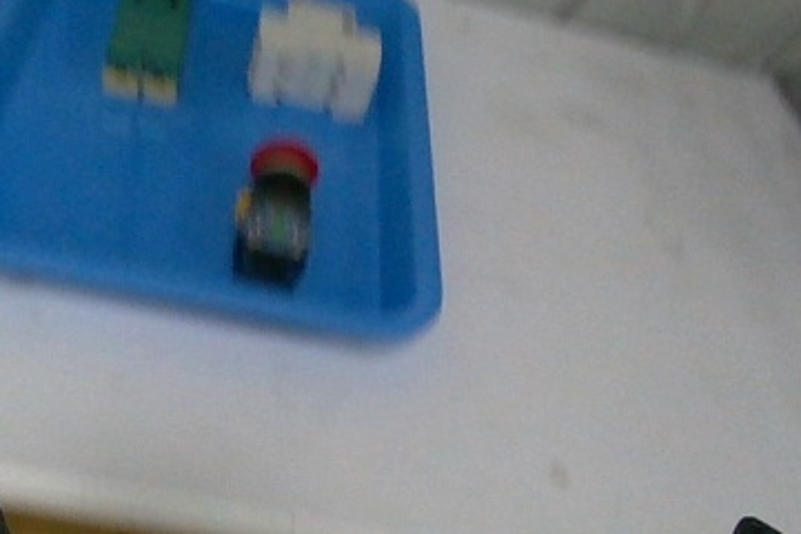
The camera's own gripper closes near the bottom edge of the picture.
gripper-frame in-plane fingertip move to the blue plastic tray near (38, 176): left by 13 centimetres / down by 10 centimetres
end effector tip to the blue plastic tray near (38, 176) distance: 41 centimetres
